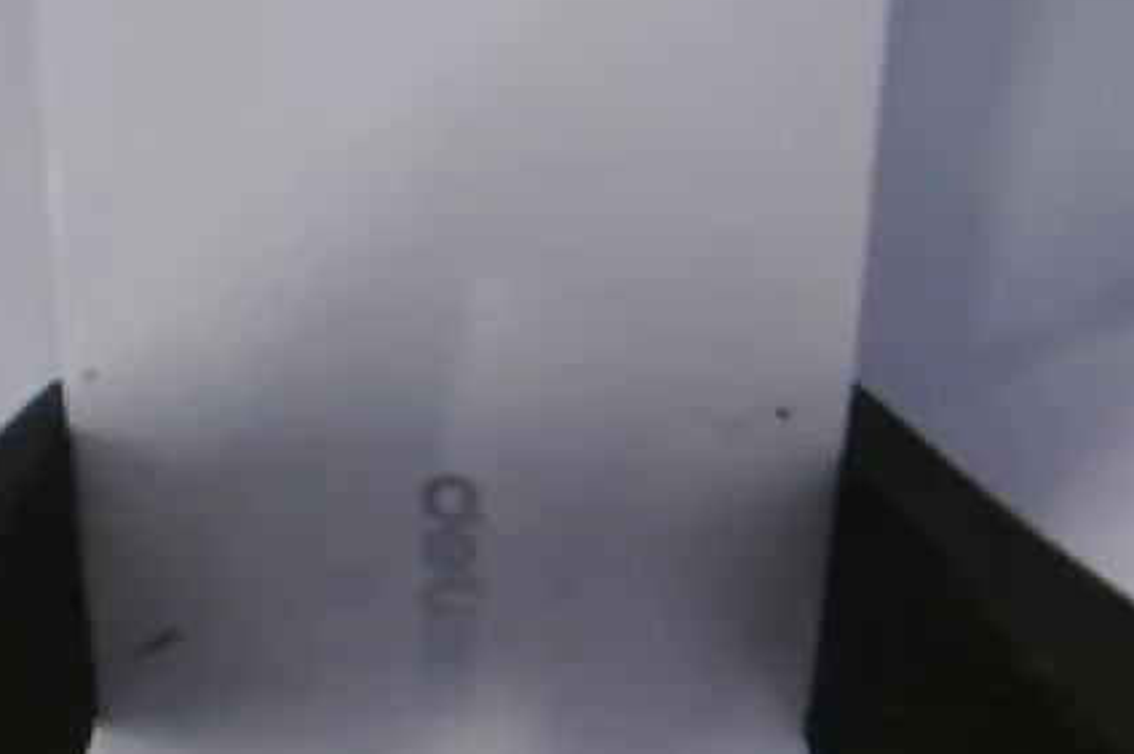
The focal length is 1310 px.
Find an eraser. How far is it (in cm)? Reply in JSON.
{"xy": [456, 266], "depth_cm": 9.8}
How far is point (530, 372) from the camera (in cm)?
10.0
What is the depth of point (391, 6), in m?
0.09
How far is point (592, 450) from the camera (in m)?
0.10
